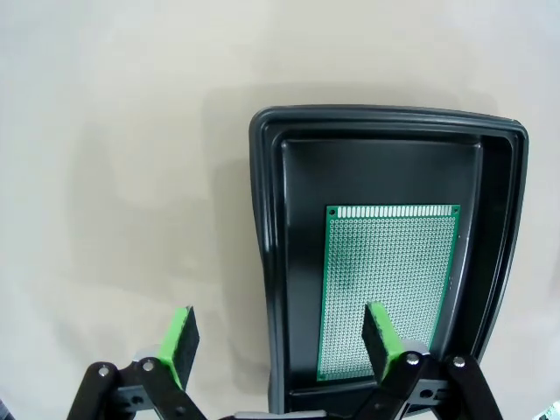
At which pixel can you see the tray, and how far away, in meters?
[268, 219], 0.128 meters

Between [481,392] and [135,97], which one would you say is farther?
[135,97]

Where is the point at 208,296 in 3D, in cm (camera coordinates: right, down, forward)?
(-4.0, 4.6, 17.0)

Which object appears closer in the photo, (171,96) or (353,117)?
(353,117)

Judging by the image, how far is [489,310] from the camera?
0.506ft

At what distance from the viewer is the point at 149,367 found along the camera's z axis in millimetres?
92

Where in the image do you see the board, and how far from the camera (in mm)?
[388, 262], 170 mm

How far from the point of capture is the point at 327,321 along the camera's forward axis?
0.178 metres

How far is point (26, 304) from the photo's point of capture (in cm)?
16.5

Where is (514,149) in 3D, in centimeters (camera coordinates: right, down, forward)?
(12.0, -3.3, 12.8)

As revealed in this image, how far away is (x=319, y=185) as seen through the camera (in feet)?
0.510

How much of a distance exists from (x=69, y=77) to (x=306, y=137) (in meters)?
0.133

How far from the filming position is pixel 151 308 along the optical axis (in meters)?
0.170

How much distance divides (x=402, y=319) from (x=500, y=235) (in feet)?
0.261

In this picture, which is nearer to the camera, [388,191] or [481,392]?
[481,392]

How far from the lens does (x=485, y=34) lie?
0.138 metres

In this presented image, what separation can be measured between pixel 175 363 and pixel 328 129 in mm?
115

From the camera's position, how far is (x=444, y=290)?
178 mm

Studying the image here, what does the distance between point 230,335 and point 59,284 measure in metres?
0.116
